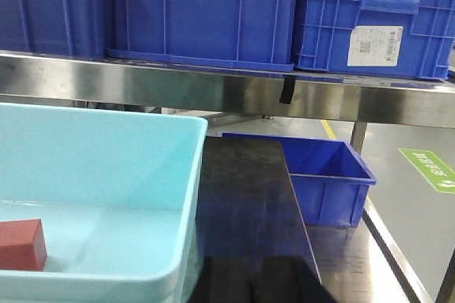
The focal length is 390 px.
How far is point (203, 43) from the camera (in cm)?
74.0
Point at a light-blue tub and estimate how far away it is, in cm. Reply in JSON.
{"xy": [108, 178], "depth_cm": 39.0}
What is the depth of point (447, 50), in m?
0.77
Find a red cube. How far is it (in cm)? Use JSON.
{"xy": [22, 247], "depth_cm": 28.0}
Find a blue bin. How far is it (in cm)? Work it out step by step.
Position in the image: (402, 39)
Edges: (293, 39), (454, 39)
Size in the image = 454 - 293 = 161 px
Real size ≈ 30.9 cm
Distance from the camera = focal length · real size / size in the image = 390 · 30.9 / 161 = 74.9 cm
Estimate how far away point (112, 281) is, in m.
0.17
